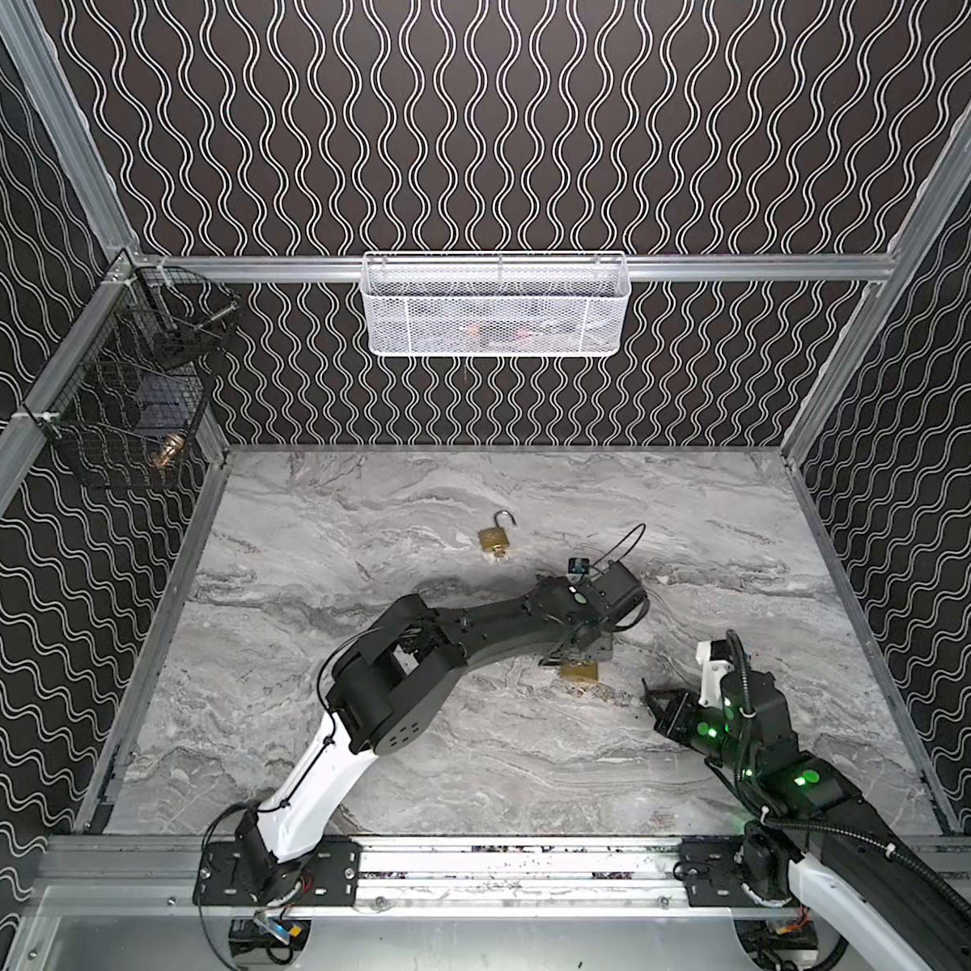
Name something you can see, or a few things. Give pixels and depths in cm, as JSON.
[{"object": "small brass padlock", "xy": [494, 542], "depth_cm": 106.9}, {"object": "aluminium base rail", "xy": [526, 879], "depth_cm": 76.5}]
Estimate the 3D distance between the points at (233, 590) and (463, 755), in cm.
47.7
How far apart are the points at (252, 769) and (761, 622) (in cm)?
81.2
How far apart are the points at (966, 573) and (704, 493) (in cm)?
43.3
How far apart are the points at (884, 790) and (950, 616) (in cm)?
25.7
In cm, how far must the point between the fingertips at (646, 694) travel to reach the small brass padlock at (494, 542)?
36.0
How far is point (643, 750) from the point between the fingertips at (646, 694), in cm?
7.9
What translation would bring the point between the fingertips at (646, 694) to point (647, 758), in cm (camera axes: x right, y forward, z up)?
-0.1, -1.0, -8.7
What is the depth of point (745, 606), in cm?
100.7
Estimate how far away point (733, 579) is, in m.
1.036
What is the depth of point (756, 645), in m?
0.961
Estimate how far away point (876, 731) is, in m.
0.873
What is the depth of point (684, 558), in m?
1.066
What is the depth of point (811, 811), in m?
0.590
